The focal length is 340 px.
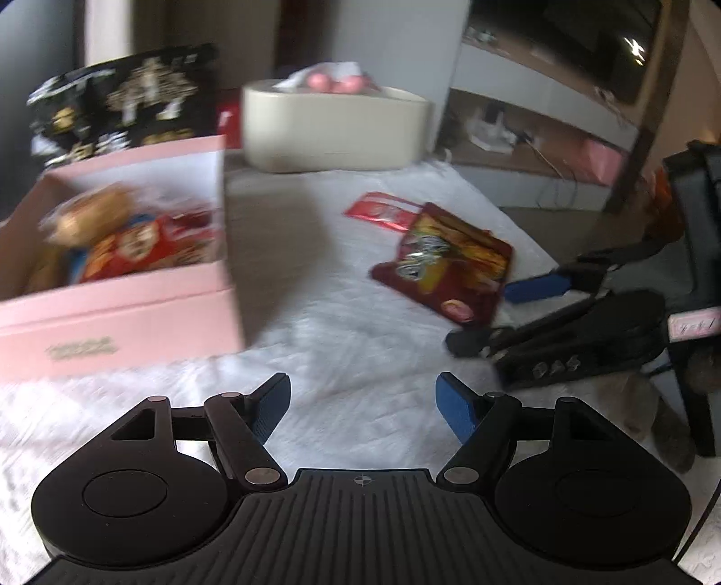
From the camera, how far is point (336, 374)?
191mm

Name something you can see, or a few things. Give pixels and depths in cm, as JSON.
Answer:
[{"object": "black patterned bag", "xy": [126, 99], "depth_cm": 24.9}, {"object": "pink box", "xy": [117, 311], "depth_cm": 13.8}, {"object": "cloth", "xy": [343, 324], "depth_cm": 22.0}]

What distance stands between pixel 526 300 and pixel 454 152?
133.6cm

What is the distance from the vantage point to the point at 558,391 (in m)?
0.189

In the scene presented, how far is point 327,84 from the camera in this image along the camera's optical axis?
311 millimetres

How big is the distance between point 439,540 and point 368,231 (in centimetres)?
28.0

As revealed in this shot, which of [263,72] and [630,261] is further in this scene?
[263,72]

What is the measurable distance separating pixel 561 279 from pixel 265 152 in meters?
0.325

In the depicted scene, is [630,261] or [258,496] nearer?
[258,496]

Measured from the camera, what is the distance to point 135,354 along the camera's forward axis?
16.1 centimetres

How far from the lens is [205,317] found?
0.534ft

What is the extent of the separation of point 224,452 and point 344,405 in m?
0.110

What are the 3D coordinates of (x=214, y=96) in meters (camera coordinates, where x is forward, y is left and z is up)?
(0.296, 0.160, 0.220)

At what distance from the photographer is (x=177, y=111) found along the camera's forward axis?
28.6 cm

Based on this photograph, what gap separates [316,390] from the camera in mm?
180

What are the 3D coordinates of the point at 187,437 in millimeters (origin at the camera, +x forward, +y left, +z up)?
(81, 49, -40)

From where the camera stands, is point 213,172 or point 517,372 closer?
point 517,372

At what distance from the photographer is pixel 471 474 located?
6.0 cm
